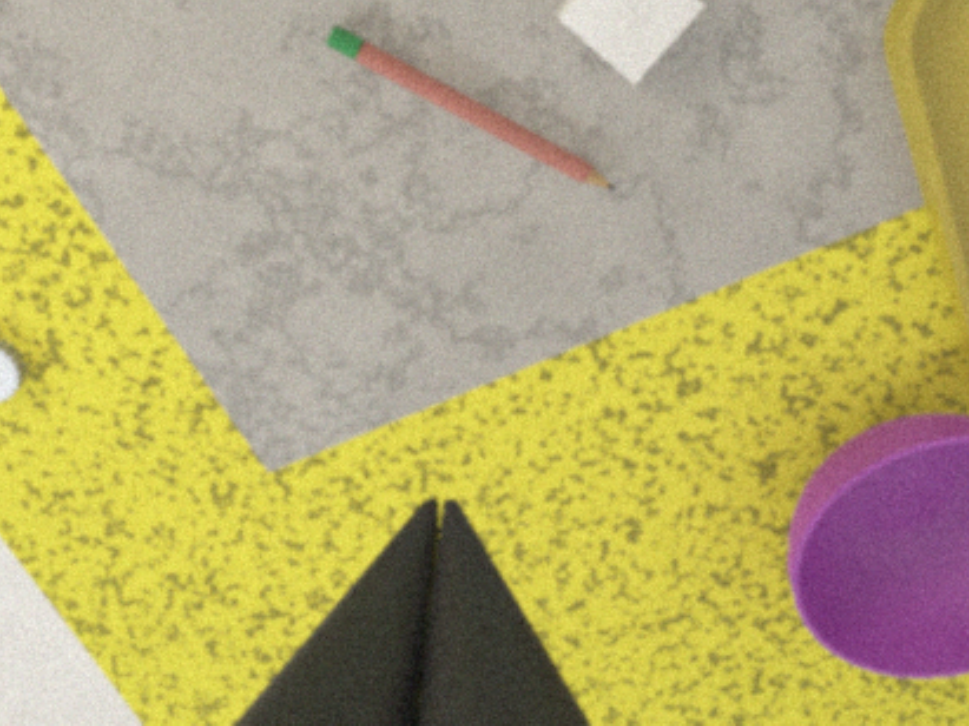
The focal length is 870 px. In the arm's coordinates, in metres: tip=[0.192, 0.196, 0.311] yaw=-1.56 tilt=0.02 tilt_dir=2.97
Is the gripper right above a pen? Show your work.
Pen: pixel (465, 107)
Spot straight below the gripper: (480, 112)
Error right in the image ≈ -0.007 m
Error up in the image ≈ 0.003 m
Image right, in the arm's axes = (cos(yaw), sin(yaw)) = (cos(-1.56), sin(-1.56)) = (0.011, -1.000)
Image up, in the arm's axes = (-sin(yaw), cos(yaw)) = (1.000, 0.011)
Move = error right · image right + error up · image up = -0.007 · (0.011, -1.000) + 0.003 · (1.000, 0.011) = (0.003, 0.007) m
Goal = tip + move = (0.192, 0.196) + (0.003, 0.007) = (0.195, 0.203) m
Distance to move = √(0.003² + 0.007²) = 0.008 m
Lined up (within 0.02 m)? 0.008 < 0.02, so yes
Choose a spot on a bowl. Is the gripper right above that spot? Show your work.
Bowl: pixel (939, 545)
Spot straight below the gripper: (480, 112)
Error right in the image ≈ 0.247 m
Error up in the image ≈ -0.247 m
Image right, in the arm's axes = (cos(yaw), sin(yaw)) = (cos(-1.56), sin(-1.56)) = (0.011, -1.000)
Image up, in the arm's axes = (-sin(yaw), cos(yaw)) = (1.000, 0.011)
Move = error right · image right + error up · image up = 0.247 · (0.011, -1.000) + (-0.247) · (1.000, 0.011) = (-0.244, -0.250) m
Goal = tip + move = (0.192, 0.196) + (-0.244, -0.250) = (-0.052, -0.054) m
Distance to move = √((-0.244)² + (-0.250)²) = 0.349 m
Lined up (within 0.02 m)? 0.349 ≥ 0.02, so no
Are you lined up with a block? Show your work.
Block: pixel (630, 8)
Spot straight below the gripper: (480, 112)
Error right in the image ≈ 0.062 m
Error up in the image ≈ 0.045 m
Image right, in the arm's axes = (cos(yaw), sin(yaw)) = (cos(-1.56), sin(-1.56)) = (0.011, -1.000)
Image up, in the arm's axes = (-sin(yaw), cos(yaw)) = (1.000, 0.011)
Move = error right · image right + error up · image up = 0.062 · (0.011, -1.000) + 0.045 · (1.000, 0.011) = (0.046, -0.062) m
Goal = tip + move = (0.192, 0.196) + (0.046, -0.062) = (0.238, 0.134) m
Distance to move = √(0.046² + (-0.062)²) = 0.077 m
Lined up (within 0.02 m)? 0.077 ≥ 0.02, so no
